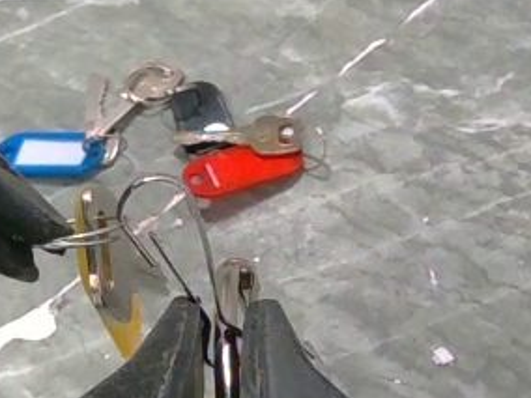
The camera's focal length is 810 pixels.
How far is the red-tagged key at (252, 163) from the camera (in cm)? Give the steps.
Real span ≈ 4.5 cm
Edges: (186, 183), (297, 151)
Span in pixels = √((297 − 186)² + (183 − 151)²) = 116 px
Distance from the camera = focal length × real span ÷ span in pixels = 810 × 4.5 ÷ 116 = 31.4 cm
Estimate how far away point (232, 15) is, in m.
0.374
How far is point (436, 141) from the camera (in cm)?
31.9
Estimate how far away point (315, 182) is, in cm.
31.6
